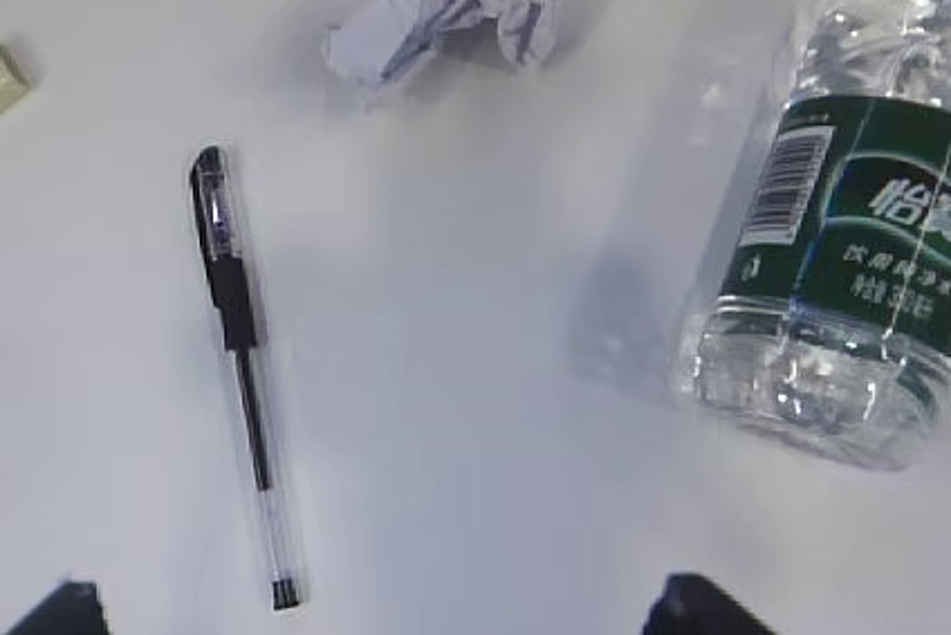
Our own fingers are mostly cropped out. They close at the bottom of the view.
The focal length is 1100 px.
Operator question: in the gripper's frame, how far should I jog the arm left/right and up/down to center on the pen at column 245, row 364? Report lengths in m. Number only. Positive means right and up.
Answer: (-0.037, -0.070)
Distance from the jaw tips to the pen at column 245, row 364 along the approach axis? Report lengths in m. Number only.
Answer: 0.227
